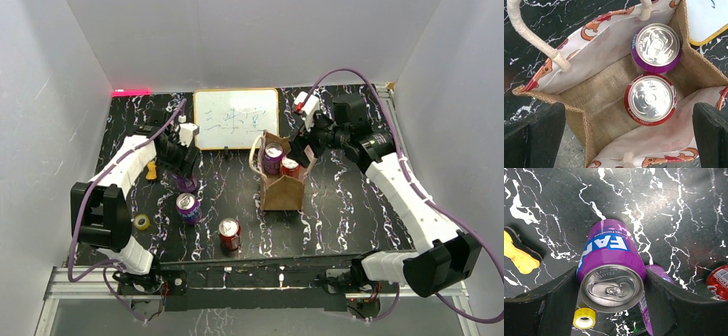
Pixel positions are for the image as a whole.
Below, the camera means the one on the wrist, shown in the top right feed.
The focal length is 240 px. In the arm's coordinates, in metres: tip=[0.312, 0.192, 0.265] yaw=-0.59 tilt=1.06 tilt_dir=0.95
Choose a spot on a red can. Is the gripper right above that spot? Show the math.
Red can: pixel (650, 99)
Spot straight below the gripper: (624, 116)
Offset right in the picture ≈ 0.029 m
Offset up in the picture ≈ 0.017 m
Picture right, in the arm's axes = (cos(yaw), sin(yaw)) = (cos(-0.59), sin(-0.59)) = (0.831, -0.556)
Picture up, in the arm's axes = (-sin(yaw), cos(yaw)) = (0.556, 0.831)
Move = offset right × picture right + offset up × picture up = 0.029 × (0.831, -0.556) + 0.017 × (0.556, 0.831) = (0.034, -0.002) m
Goal = tip + move = (0.312, 0.192) + (0.034, -0.002) = (0.346, 0.190) m
Distance to move = √(0.034² + (-0.002)²) = 0.034 m
Lined up (within 0.02 m)? 0.034 ≥ 0.02, so no
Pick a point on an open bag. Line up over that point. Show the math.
Open bag: pixel (599, 108)
Spot straight below the gripper: (624, 116)
Offset right in the picture ≈ -0.041 m
Offset up in the picture ≈ 0.014 m
Picture right, in the arm's axes = (cos(yaw), sin(yaw)) = (cos(-0.59), sin(-0.59)) = (0.831, -0.556)
Picture up, in the arm's axes = (-sin(yaw), cos(yaw)) = (0.556, 0.831)
Move = offset right × picture right + offset up × picture up = -0.041 × (0.831, -0.556) + 0.014 × (0.556, 0.831) = (-0.026, 0.034) m
Goal = tip + move = (0.312, 0.192) + (-0.026, 0.034) = (0.286, 0.226) m
Distance to move = √((-0.026)² + 0.034²) = 0.043 m
Already lined up (within 0.02 m)? 0.043 ≥ 0.02, so no
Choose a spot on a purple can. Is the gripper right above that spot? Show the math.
Purple can: pixel (656, 47)
Spot straight below the gripper: (624, 116)
Offset right in the picture ≈ 0.036 m
Offset up in the picture ≈ 0.081 m
Picture right, in the arm's axes = (cos(yaw), sin(yaw)) = (cos(-0.59), sin(-0.59)) = (0.831, -0.556)
Picture up, in the arm's axes = (-sin(yaw), cos(yaw)) = (0.556, 0.831)
Move = offset right × picture right + offset up × picture up = 0.036 × (0.831, -0.556) + 0.081 × (0.556, 0.831) = (0.075, 0.047) m
Goal = tip + move = (0.312, 0.192) + (0.075, 0.047) = (0.387, 0.239) m
Distance to move = √(0.075² + 0.047²) = 0.089 m
Lined up (within 0.02 m)? 0.089 ≥ 0.02, so no
